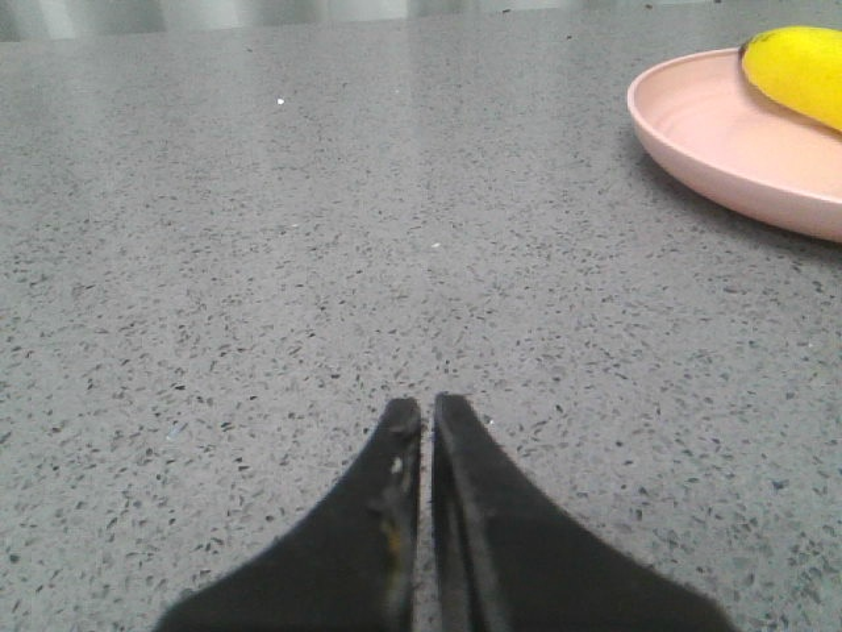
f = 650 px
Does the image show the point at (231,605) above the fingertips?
No
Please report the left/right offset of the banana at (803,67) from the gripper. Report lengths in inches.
Right: 7.5 in
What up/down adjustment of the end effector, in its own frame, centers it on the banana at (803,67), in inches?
Up: 2.4 in
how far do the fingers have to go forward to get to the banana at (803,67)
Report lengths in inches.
Approx. 9.5 in
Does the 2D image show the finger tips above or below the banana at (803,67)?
Below
